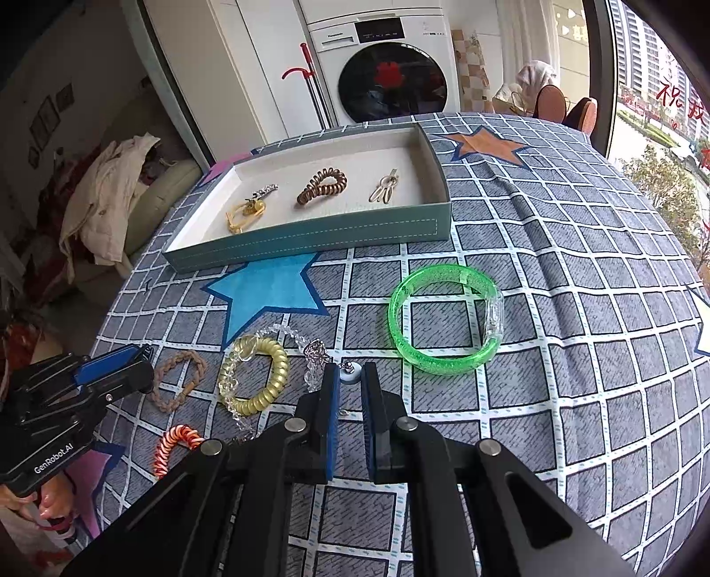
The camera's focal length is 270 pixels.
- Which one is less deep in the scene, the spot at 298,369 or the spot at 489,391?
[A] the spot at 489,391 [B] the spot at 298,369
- [A]
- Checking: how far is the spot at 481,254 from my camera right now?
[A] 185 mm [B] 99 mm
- [A]
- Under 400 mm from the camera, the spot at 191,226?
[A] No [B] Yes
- [B]
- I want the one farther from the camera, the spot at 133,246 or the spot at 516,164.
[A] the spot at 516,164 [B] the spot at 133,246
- [B]
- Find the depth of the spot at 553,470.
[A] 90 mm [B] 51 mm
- [A]
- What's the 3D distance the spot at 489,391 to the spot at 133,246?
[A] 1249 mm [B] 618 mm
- [A]
